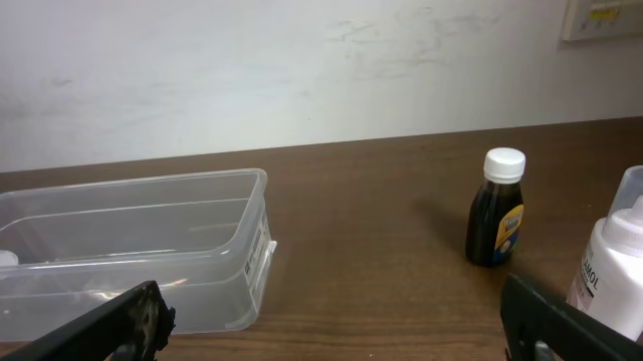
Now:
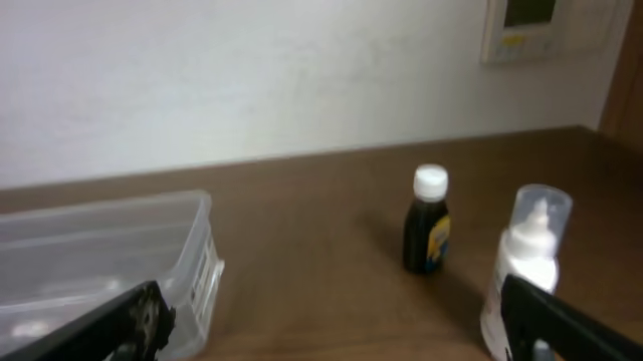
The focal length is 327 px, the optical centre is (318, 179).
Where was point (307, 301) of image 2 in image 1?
[360, 285]
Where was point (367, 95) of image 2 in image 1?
[429, 79]
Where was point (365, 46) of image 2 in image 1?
[429, 26]
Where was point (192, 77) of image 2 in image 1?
[251, 62]
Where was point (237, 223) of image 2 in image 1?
[290, 204]
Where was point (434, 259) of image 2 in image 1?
[503, 250]
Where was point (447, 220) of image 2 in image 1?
[520, 208]
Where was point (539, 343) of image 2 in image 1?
on the gripper
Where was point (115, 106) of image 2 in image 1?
[180, 90]
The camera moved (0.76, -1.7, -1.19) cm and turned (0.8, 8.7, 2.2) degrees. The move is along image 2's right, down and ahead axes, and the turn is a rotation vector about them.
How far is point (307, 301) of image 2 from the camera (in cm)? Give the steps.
Match in image 1: (360, 285)
Lens distortion: small
Without the rotation = (360, 285) rotated by (-0.8, -8.7, -2.2) degrees = (314, 288)
Shift in y = 288 - 301 = -13 px
Pixels from centre = 288 - 179 = 109 px
Depth = (focal length * move down - pixels from centre * move ahead) / shift = (327 * (-1.7) - 109 * (-1.19)) / (-13) = (-555.9 - (-129.71)) / (-13) = -426.19 / (-13) = 32.8 cm
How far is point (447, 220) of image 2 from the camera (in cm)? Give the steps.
Match in image 1: (520, 208)
Lens distortion: small
Without the rotation = (520, 208) rotated by (-0.8, -8.7, -2.2) degrees = (458, 204)
Shift in y = 204 - 220 = -16 px
Pixels from centre = 204 - 179 = 25 px
Depth = (focal length * move down - pixels from centre * move ahead) / shift = (327 * (-1.7) - 25 * (-1.19)) / (-16) = (-555.9 - (-29.75)) / (-16) = -526.15 / (-16) = 32.9 cm
